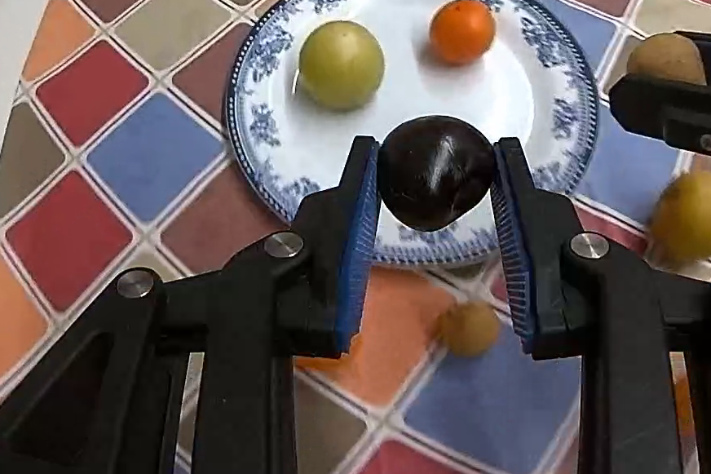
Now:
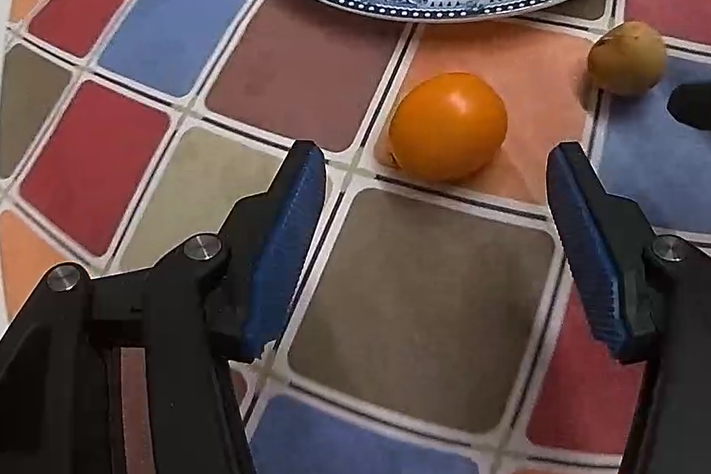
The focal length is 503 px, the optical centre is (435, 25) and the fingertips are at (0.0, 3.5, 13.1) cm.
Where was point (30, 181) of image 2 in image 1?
[16, 231]
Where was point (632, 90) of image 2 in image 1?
[461, 353]
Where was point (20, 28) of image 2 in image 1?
[30, 88]
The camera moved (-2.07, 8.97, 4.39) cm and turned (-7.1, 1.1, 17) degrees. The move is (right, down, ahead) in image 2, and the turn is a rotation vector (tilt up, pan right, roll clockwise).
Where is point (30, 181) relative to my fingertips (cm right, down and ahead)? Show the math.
In image 1: (16, 231)
Lens distortion: too large to triangulate
Estimated depth ≈ 16.4 cm
Right of the camera ≈ -18.4 cm
Down from the camera ≈ 7.1 cm
From the fingertips = (right, down, depth) − fingertips = (-18.4, 7.1, 16.4) − (0.0, 3.5, 13.1) = (-18.4, 3.6, 3.3) cm
Between the fingers? no
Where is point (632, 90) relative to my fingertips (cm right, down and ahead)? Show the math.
In image 1: (461, 353)
Lens distortion: too large to triangulate
Estimated depth ≈ 16.1 cm
Right of the camera ≈ 6.7 cm
Down from the camera ≈ 2.2 cm
From the fingertips = (right, down, depth) − fingertips = (6.7, 2.2, 16.1) − (0.0, 3.5, 13.1) = (6.7, -1.3, 3.0) cm
Between the fingers? no
